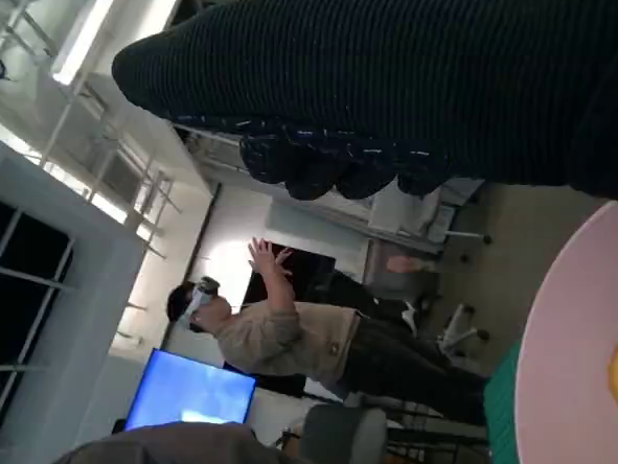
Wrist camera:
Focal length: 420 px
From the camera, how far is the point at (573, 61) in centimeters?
6
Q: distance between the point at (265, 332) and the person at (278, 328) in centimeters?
5
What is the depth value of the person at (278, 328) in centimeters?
138
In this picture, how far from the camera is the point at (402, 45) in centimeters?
8
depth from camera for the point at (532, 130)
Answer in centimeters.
7
